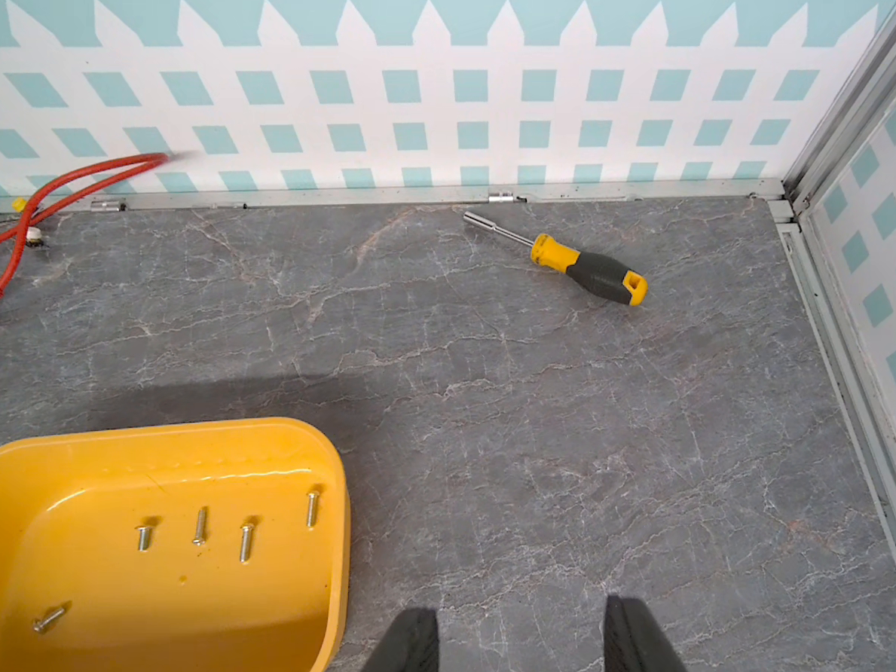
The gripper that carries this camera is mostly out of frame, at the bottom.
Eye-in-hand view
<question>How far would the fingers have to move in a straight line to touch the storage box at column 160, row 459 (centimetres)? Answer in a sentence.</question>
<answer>The storage box at column 160, row 459 lies roughly 37.0 cm from the fingertips.</answer>
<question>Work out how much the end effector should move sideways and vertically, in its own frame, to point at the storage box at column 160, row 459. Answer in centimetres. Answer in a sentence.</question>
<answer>Move the gripper 26.0 cm to the left and 13.4 cm down.</answer>
